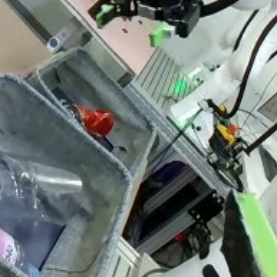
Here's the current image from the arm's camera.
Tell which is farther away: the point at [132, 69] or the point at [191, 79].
That would be the point at [191, 79].

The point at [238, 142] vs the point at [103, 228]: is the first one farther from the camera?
yes

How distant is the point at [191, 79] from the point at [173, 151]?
Approximately 2.0 feet.

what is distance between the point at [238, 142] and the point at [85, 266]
Roughly 5.9 feet.

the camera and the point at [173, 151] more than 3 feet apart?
yes

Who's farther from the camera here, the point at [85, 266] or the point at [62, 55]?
It would be the point at [62, 55].

